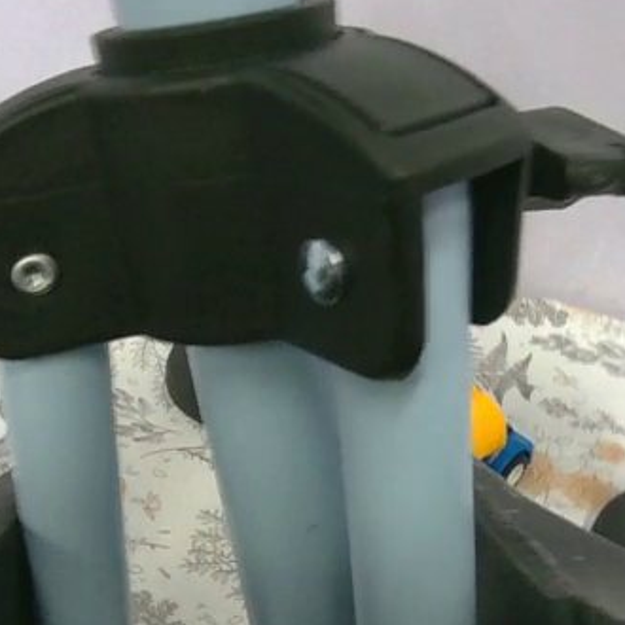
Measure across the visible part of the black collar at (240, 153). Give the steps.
True size ≈ 3.3 cm
Edge pixels: (230, 342), (248, 15)
Apparent size = √((248 − 230)² + (342 − 15)²) = 327 px
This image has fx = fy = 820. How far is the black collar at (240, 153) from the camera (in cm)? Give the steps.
Distance = focal length × true size ÷ apparent size = 820 × 3.3 ÷ 327 = 8.3 cm
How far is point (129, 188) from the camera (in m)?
0.08
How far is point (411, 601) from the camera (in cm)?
9.2
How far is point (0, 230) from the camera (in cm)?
8.7
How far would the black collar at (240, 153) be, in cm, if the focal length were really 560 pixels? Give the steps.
Distance = focal length × true size ÷ apparent size = 560 × 3.3 ÷ 327 = 5.7 cm
